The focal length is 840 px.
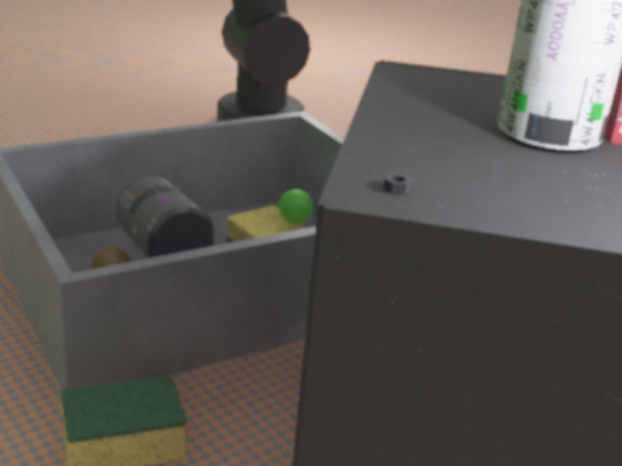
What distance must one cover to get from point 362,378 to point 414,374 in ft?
0.097

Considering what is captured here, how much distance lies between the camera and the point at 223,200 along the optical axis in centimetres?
107.3

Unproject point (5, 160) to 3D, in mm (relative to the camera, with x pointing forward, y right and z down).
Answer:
(901, -333, -79)

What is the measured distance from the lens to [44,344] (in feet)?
2.561

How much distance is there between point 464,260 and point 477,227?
1.9cm

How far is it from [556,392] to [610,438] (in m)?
0.040

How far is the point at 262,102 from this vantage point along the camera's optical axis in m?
1.323

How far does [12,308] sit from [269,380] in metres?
0.279

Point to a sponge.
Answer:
(123, 424)

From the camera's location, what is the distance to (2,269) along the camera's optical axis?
35.84 inches

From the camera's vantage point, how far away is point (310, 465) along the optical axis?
51.6cm

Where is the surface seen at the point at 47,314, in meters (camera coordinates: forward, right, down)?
(0.746, -0.236, 0.073)

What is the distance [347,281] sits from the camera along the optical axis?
45.4 cm

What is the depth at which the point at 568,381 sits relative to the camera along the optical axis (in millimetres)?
458

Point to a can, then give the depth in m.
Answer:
[568,44], 0.501 m

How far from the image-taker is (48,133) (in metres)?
1.266
